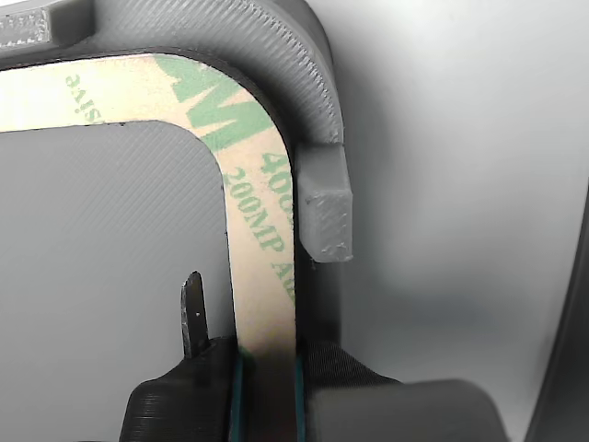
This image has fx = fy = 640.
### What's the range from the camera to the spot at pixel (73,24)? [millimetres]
93 millimetres from the camera.

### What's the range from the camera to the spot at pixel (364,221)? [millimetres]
181 millimetres from the camera.

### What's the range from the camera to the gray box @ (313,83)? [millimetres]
108 millimetres from the camera.

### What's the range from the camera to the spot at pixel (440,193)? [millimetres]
176 millimetres from the camera.

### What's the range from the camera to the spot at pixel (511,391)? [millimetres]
215 millimetres from the camera.

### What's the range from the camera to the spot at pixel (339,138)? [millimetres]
114 millimetres from the camera.

